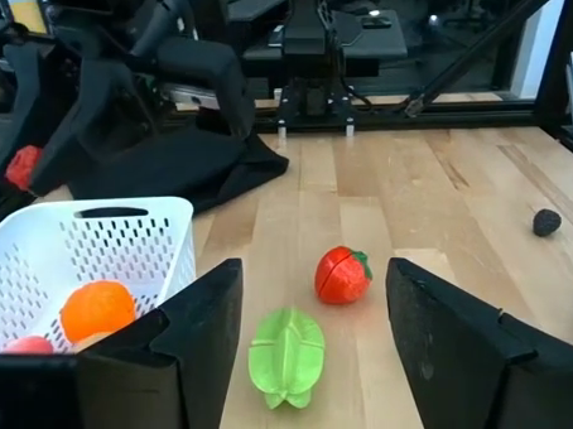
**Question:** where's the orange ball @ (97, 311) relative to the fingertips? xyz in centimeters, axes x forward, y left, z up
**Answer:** [18.3, 14.2, -5.7]

